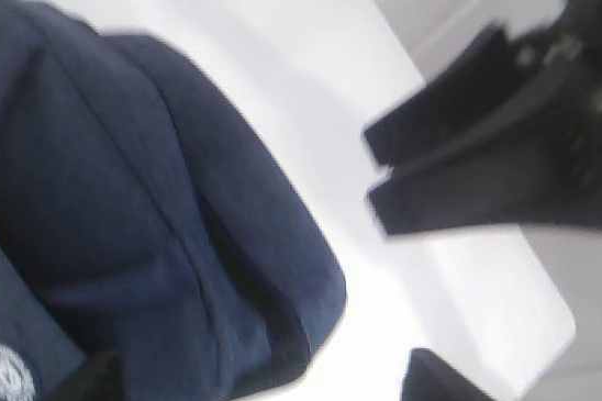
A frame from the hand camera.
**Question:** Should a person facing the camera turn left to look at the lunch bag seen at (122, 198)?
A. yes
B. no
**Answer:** B

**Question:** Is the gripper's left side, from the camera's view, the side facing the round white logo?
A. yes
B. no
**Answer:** A

